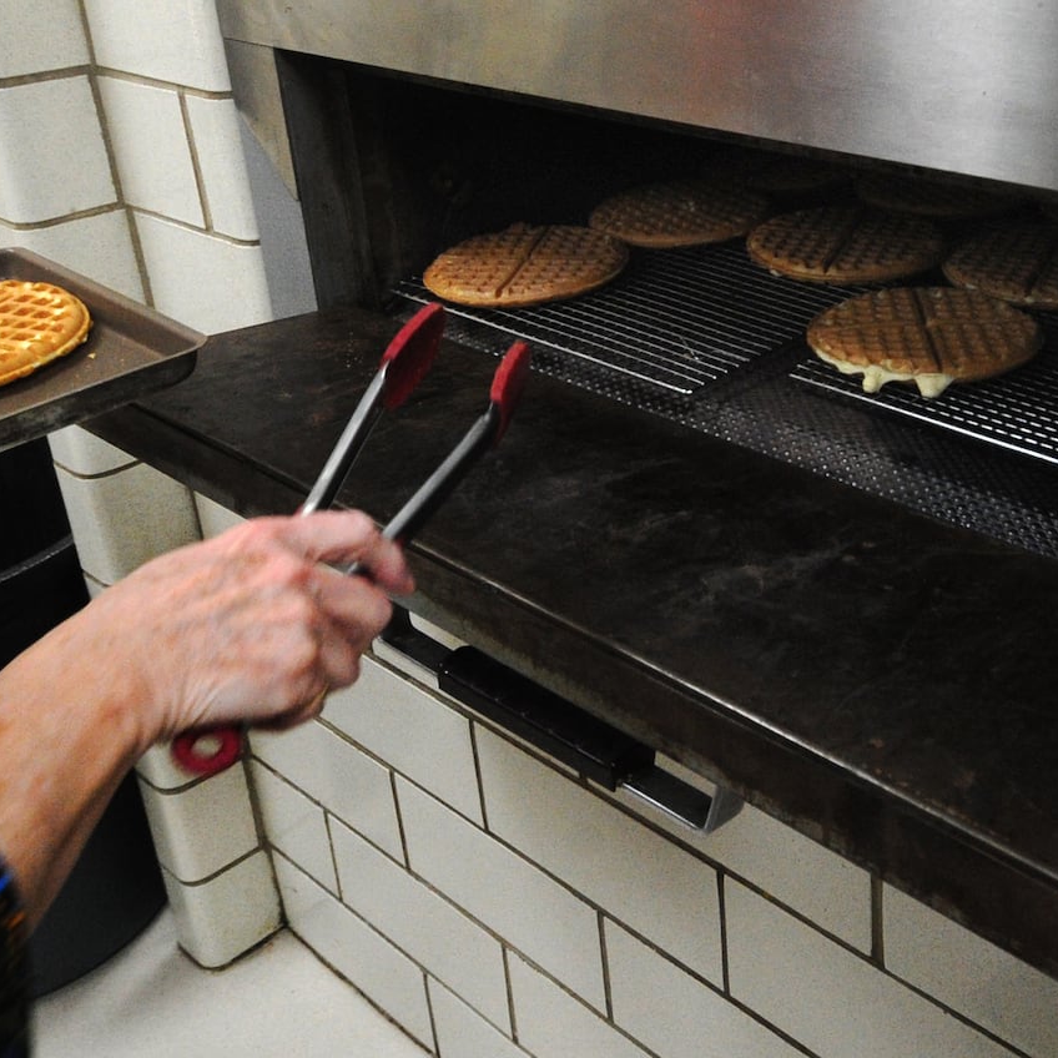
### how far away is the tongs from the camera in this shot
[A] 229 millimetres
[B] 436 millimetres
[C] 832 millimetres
[C]

